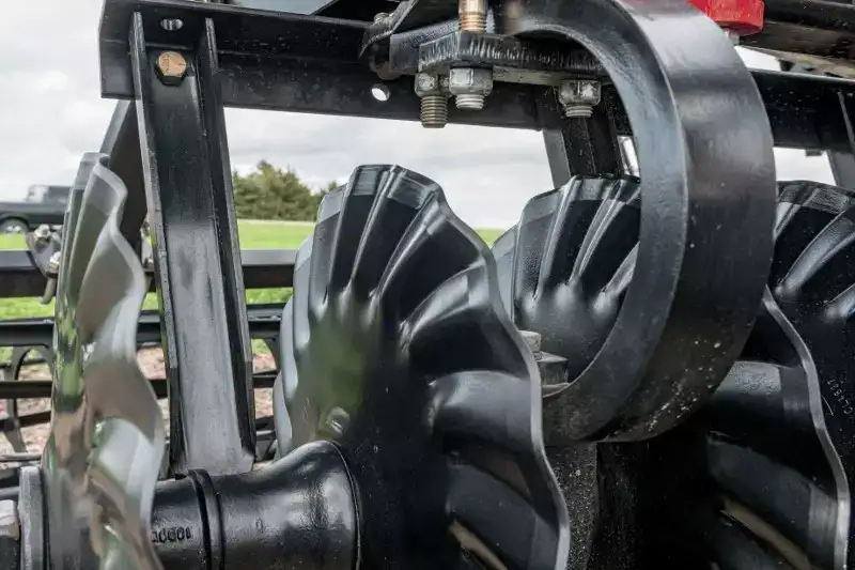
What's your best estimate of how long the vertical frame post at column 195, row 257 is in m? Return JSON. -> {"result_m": 0.47}
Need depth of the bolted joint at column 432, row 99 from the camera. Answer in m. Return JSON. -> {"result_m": 1.46}
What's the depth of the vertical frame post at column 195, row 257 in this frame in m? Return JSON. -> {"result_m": 1.50}
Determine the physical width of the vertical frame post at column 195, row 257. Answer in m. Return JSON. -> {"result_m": 0.08}
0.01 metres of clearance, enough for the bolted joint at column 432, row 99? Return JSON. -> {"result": false}
